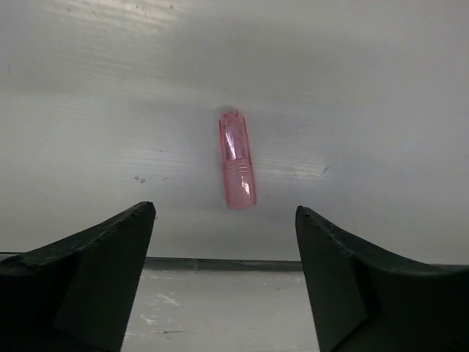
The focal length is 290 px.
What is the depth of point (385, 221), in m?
0.302
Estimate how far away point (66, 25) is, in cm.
18.6
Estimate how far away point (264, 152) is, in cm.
24.6
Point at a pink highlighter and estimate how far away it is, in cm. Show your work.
Pixel: (238, 174)
Endpoints: (231, 111), (242, 208)
Apparent size = √((242 − 231)² + (208 − 111)²) = 98 px
Actual size ≈ 8.5 cm
Distance from the camera = focal length × actual size / apparent size = 290 × 8.5 / 98 = 25.2 cm
